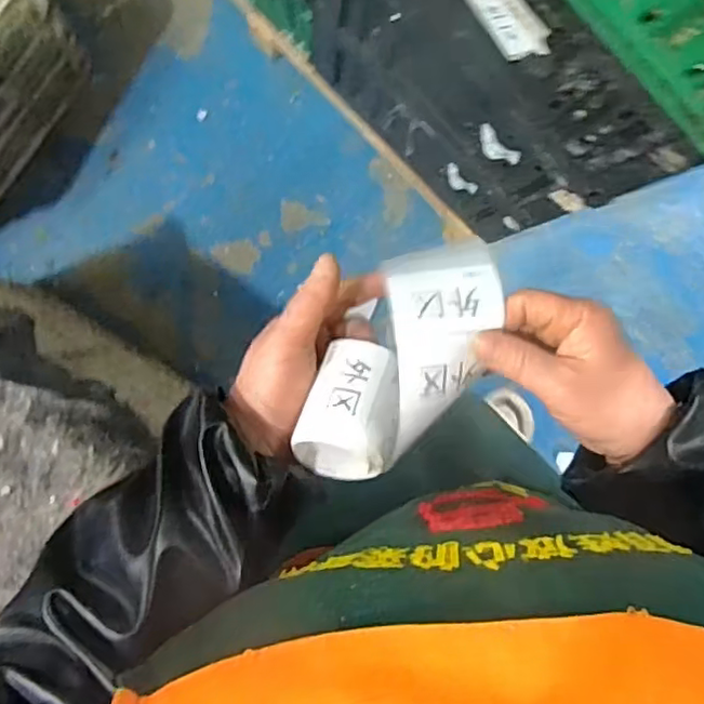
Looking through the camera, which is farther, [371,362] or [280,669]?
[371,362]

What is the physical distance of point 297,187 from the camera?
1.234m

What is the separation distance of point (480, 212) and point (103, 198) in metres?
0.652

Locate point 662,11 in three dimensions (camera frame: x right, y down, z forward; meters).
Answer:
(0.200, -0.218, 0.422)

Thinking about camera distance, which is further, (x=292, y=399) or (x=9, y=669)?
(x=292, y=399)

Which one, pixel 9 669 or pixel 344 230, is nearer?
pixel 9 669

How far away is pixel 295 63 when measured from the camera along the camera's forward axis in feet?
3.599

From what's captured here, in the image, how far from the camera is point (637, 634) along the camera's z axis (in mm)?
220

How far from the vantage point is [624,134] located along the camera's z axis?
55.7 centimetres

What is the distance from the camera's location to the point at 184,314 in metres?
1.208

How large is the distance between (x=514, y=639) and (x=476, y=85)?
59.7 centimetres

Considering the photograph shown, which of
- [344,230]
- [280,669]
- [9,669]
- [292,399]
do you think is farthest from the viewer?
[344,230]

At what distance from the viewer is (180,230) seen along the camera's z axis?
1201mm

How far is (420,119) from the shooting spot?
89.7 cm

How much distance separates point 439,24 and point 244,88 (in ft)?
1.988

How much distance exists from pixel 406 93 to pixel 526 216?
0.733 feet

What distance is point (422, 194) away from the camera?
1.106 metres

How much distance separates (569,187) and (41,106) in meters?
0.843

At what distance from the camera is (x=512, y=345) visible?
1.169 ft

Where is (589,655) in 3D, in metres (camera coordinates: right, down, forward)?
(0.080, 0.101, 0.219)

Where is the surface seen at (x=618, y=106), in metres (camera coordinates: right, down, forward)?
(0.217, -0.198, 0.535)

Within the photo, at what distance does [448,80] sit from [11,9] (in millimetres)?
570

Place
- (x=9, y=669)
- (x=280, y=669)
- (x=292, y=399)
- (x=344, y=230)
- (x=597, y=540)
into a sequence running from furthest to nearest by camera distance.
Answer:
(x=344, y=230)
(x=292, y=399)
(x=9, y=669)
(x=597, y=540)
(x=280, y=669)
